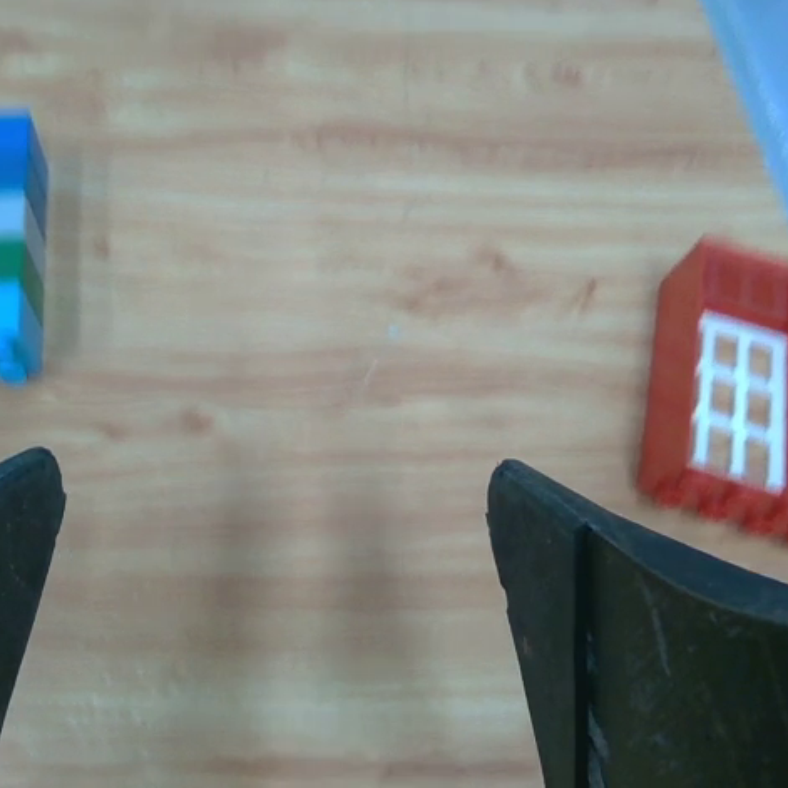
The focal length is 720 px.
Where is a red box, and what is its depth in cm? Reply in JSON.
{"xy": [758, 427], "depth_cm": 27.2}
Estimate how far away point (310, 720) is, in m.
0.216
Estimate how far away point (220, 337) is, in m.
0.270
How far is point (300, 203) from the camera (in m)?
0.301
